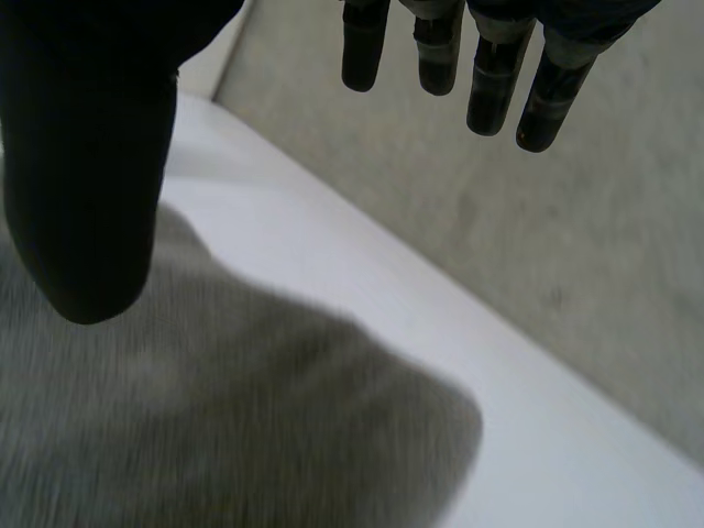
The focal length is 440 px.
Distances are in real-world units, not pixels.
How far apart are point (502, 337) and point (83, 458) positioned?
0.499m

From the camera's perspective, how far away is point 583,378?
0.595m

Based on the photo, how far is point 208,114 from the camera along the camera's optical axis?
32.42 inches

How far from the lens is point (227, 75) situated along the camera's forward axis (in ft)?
3.017

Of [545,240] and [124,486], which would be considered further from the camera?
[545,240]

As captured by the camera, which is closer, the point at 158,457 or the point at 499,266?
the point at 158,457

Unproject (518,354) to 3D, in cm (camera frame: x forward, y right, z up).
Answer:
(54.6, 21.5, -11.9)

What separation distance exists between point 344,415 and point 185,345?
0.356ft

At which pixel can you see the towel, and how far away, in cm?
(221, 430), 22.5 cm

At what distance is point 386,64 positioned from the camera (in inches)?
28.56

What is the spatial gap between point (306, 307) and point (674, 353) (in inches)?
19.12

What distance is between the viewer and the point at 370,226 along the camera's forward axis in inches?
28.11

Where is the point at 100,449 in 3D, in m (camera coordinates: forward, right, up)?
(0.189, -0.109, -0.083)

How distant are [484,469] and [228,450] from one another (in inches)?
7.26

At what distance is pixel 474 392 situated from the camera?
0.388 meters

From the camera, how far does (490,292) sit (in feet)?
2.156

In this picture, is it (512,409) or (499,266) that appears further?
(499,266)

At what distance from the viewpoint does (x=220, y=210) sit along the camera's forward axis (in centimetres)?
46.0
